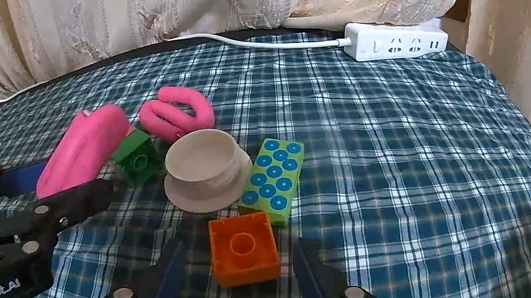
left or right: which way does the green brick at (136, 163) go to reach the orange brick at (244, 255)?

Right

If the gripper picked up the orange brick at (244, 255), would it bring it closer to the camera or farther from the camera to place it at the white power strip at (394, 46)?

Farther

If the robot picked up the orange brick at (244, 255), would it need to carry it left or right to reach the white power strip at (394, 46)?

Right

Compared with the white power strip at (394, 46), which side is the beige round lid at (203, 170) on in the image, left or right?

Left

Is the orange brick at (244, 255) located up or down from the beige round lid at (203, 170), as seen in the picture?

Down

would the white power strip at (394, 46) travel farther from the camera or closer to it on its way to the green brick at (136, 163)?

Closer

The white power strip at (394, 46) is the target. Does the beige round lid at (203, 170) need to go farther from the camera or closer to it to reach it? Answer with one word.

Farther

Assuming the green brick at (136, 163) stays put, should the orange brick at (244, 255) be carried down or up in the picture to reach it?

Up

